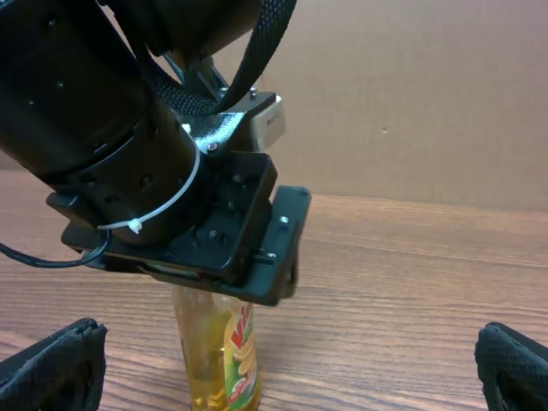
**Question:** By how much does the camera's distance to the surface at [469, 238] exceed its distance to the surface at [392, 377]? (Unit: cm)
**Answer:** 19.5 centimetres

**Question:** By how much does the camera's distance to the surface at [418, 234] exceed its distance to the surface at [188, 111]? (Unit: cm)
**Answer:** 31.9 centimetres

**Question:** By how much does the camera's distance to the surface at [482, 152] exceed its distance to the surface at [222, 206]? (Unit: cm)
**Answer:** 37.1 centimetres

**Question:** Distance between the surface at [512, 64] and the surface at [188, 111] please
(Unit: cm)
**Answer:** 50.1 centimetres

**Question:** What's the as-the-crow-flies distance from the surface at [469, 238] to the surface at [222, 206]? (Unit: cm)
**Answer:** 43.8 centimetres

